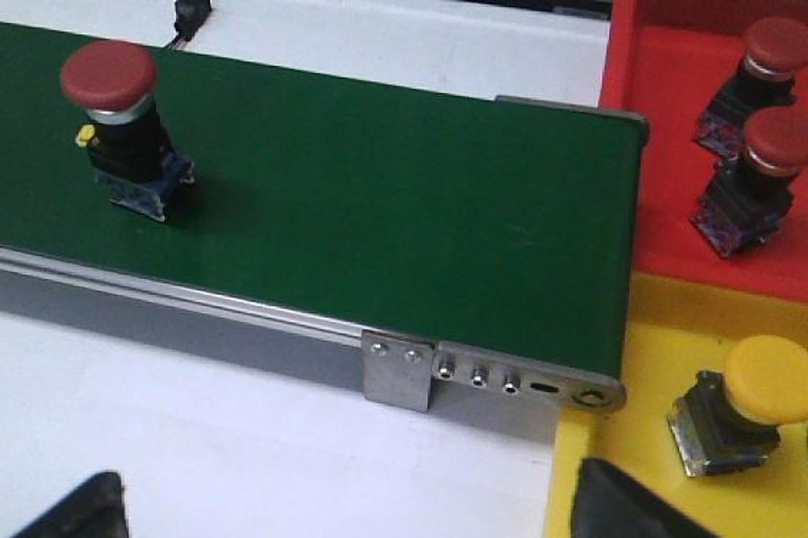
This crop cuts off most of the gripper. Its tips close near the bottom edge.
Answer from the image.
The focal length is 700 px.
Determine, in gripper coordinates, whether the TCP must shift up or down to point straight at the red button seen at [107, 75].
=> up
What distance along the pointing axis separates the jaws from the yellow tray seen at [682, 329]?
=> 0.249 metres
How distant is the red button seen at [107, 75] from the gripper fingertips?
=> 0.241 metres
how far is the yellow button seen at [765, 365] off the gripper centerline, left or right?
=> 0.160 metres right
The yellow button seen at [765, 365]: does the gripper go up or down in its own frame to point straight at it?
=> down
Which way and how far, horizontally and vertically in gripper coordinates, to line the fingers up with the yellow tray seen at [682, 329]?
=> 0.171 metres right / 0.060 metres down
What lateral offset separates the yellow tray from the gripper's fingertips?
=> 0.171 metres right
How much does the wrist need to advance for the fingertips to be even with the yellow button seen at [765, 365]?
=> 0.158 metres
